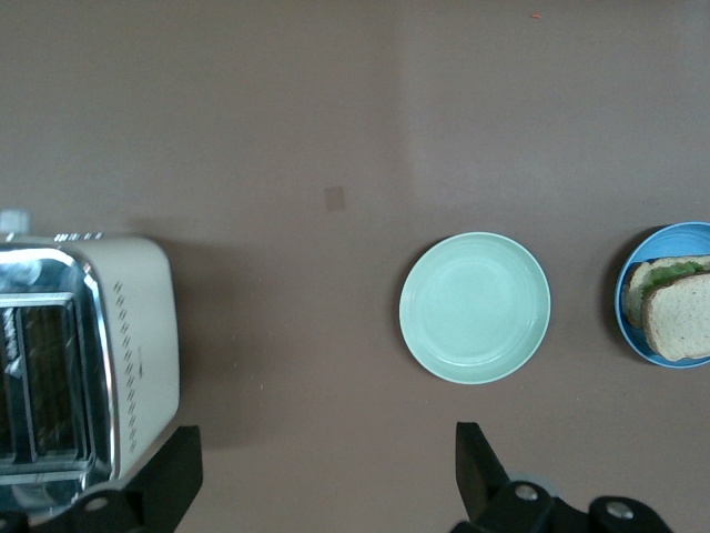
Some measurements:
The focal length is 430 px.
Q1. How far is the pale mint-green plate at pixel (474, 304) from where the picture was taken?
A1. Roughly 56.6cm.

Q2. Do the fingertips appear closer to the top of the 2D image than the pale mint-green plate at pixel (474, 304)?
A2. No.

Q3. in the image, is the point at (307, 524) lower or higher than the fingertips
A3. The point at (307, 524) is lower in the image.

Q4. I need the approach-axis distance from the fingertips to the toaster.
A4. 20.5cm more.

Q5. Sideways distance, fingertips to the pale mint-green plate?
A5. Approximately 16.2cm right.

